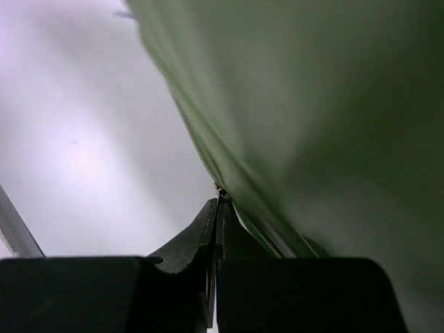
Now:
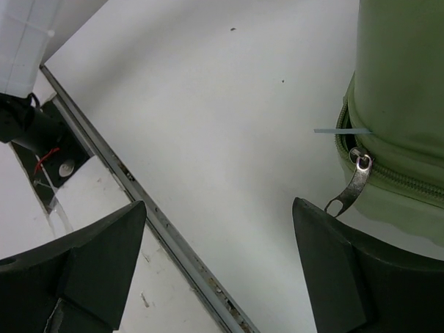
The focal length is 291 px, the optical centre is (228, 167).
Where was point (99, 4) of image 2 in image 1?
out of view
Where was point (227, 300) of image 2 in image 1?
out of view
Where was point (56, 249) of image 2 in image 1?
on the gripper
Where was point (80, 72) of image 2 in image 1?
out of view
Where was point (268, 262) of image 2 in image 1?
out of view
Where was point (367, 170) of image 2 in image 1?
moved
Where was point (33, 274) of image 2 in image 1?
on the gripper
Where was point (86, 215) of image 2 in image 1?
out of view
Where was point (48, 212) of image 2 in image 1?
out of view
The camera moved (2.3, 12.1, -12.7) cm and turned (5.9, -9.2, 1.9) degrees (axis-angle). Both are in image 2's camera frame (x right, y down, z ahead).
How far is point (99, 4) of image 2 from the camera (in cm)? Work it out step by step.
Match in image 1: out of view, so can't triangulate
Depth by eye: about 66.1 cm
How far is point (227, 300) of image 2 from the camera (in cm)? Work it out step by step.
Match in image 1: out of view, so can't triangulate
Depth by eye: about 29.3 cm
